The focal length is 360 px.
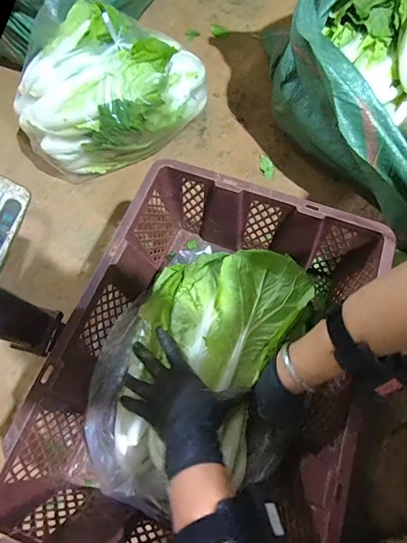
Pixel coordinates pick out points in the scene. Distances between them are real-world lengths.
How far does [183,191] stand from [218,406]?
31.0 cm

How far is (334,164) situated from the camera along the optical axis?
2.362 ft

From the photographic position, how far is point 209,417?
1.202ft

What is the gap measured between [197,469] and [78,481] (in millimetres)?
271

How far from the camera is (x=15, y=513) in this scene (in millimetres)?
400

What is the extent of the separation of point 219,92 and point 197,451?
2.646 feet

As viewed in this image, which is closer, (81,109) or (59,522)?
(59,522)

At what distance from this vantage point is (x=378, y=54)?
631 millimetres

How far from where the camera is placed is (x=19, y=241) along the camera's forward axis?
733 mm

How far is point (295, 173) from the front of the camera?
0.767 metres

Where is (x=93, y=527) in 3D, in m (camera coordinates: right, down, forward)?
(-0.121, 0.283, 0.411)

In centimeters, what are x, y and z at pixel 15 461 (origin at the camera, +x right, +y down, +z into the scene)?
(-20.4, 20.6, 40.2)

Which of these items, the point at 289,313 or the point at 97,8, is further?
the point at 97,8

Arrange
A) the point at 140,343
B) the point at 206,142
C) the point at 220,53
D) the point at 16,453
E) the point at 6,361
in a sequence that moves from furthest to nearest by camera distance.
the point at 220,53 → the point at 206,142 → the point at 6,361 → the point at 140,343 → the point at 16,453

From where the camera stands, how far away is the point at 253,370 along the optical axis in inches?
17.63

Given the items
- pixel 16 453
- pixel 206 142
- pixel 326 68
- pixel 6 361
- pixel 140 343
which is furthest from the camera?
pixel 206 142

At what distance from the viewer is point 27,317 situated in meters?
0.508

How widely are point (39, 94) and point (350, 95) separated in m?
0.542

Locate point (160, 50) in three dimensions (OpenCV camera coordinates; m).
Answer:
(-0.072, -0.371, 0.588)

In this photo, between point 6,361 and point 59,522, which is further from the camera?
point 6,361

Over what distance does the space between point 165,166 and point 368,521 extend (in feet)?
1.972

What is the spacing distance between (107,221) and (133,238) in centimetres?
28.8

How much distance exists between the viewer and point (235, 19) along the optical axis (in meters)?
0.945
